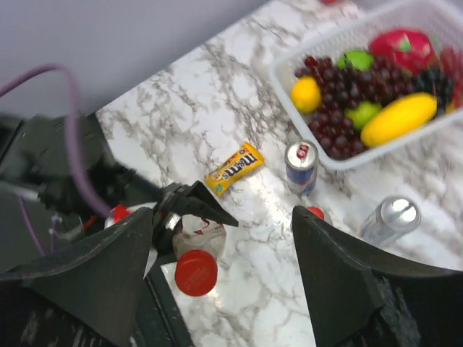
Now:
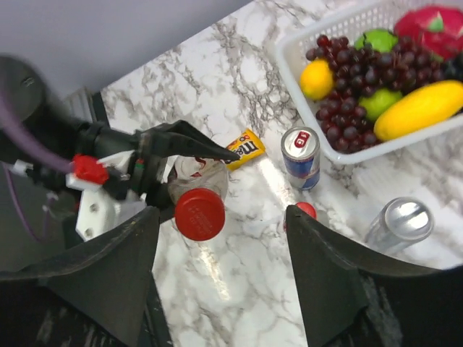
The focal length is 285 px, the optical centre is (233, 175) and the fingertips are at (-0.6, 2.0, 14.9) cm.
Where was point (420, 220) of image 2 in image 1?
[410, 213]
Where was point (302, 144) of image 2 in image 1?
[303, 156]
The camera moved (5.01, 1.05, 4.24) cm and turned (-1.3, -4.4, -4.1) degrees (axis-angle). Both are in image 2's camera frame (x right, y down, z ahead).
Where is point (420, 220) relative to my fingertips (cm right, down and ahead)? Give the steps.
Match in image 1: (410, 213)
Lens distortion: small
Without the rotation = (410, 213) rotated by (1.3, 4.4, 4.1) degrees = (438, 222)
Shift in x = 438 − 420 = 18 px
Pixels from centre = 438 − 233 = 205 px
Depth = (focal length × move right − pixels from centre × move ahead) ÷ shift = (285 × 5.01 − 205 × 4.24) ÷ 18 = (1427.85 − 869.2) ÷ 18 = 558.65 ÷ 18 = 31.0 cm
Right of the camera ≈ 20.7 cm
Down from the camera ≈ 5.0 cm
From the fingertips = (right, down, depth) − fingertips = (20.7, 5.0, 31.0) − (-0.6, 2.0, 14.9) = (21.3, 3.0, 16.1) cm
Between the fingers? no
